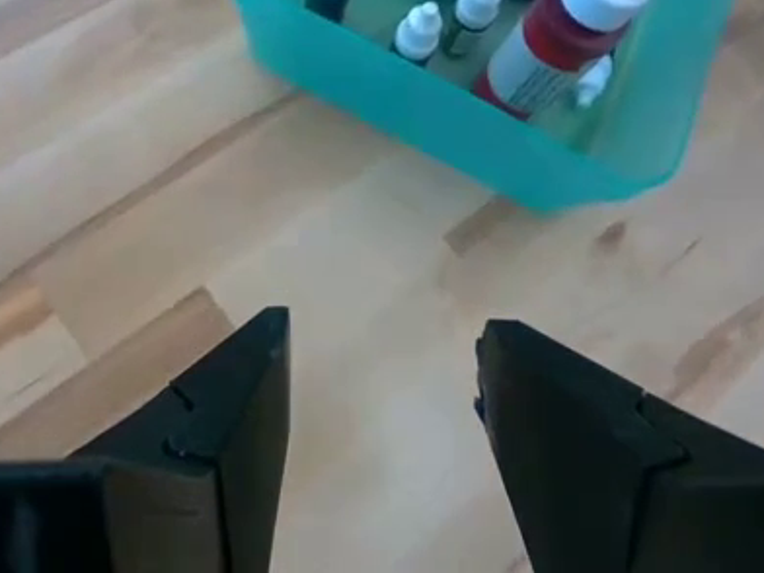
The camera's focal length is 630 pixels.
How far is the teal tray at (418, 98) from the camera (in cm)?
25.4
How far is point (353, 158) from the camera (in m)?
0.28
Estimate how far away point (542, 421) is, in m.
0.08
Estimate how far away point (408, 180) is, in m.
0.29
